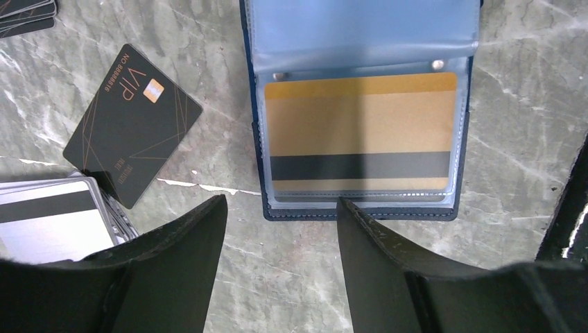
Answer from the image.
> Would choosing the orange-gold card at pixel (360,130) be an error if the request was for whichever of the orange-gold card at pixel (360,130) and the black VIP card at pixel (141,114) is further right in the image? Format: JSON
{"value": "no"}
> Slicing the image top to bottom at a point between the black VIP card at pixel (141,114) and the orange-gold card at pixel (360,130), would the orange-gold card at pixel (360,130) be in the right or left half? Format: JSON
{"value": "right"}
